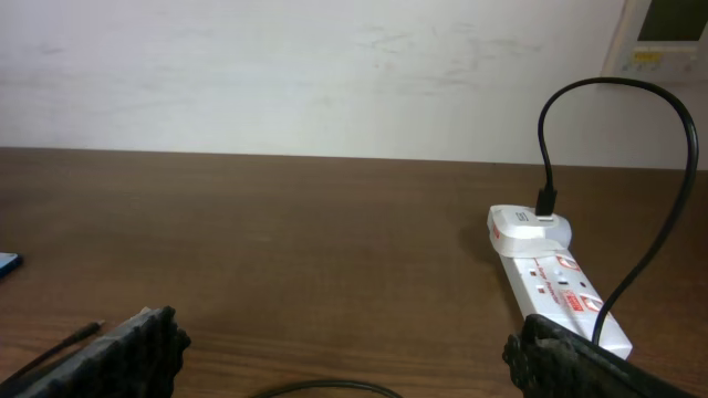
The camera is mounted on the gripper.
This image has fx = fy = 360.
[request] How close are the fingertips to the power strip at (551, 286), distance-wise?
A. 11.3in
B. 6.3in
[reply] A.
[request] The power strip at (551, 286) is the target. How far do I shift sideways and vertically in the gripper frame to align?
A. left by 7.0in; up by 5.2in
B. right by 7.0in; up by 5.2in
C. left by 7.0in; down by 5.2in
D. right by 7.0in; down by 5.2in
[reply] D.
